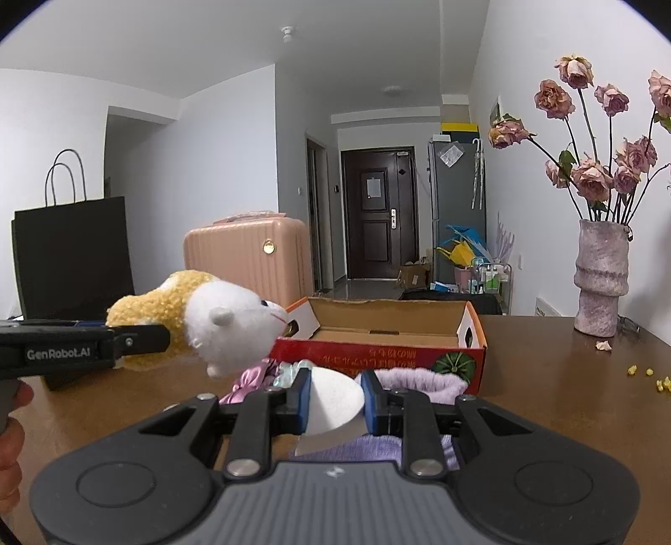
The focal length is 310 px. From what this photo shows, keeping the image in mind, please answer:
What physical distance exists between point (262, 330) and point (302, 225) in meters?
0.579

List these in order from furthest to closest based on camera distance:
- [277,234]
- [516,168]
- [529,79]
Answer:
[516,168] > [529,79] > [277,234]

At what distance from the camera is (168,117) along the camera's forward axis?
8.945 ft

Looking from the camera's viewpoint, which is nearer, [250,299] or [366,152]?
[250,299]

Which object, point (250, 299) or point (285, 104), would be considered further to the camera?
point (285, 104)

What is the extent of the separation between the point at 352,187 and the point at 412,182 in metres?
0.950

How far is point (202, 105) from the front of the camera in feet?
8.944

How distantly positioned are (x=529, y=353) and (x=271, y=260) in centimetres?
53.9

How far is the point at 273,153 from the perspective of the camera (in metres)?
2.694

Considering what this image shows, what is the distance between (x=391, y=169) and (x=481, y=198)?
2.096 meters

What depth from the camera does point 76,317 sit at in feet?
1.388

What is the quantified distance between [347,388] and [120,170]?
468.5cm

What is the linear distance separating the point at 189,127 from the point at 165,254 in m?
1.539

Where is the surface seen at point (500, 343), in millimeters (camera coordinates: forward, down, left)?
(513, 75, -299)

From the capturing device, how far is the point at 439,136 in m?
2.668

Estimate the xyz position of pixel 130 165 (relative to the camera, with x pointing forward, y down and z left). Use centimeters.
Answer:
(317.9, -182.3, 274.3)

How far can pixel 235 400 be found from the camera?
305mm

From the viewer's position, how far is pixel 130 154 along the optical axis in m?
3.142

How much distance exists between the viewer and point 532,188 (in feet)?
4.476

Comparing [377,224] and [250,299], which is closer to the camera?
[250,299]

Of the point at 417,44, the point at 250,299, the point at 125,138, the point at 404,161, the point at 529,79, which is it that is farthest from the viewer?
the point at 404,161

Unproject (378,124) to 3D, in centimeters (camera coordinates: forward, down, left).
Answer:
(421.2, -273.9, -63.1)

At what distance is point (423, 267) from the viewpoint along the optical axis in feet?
14.017
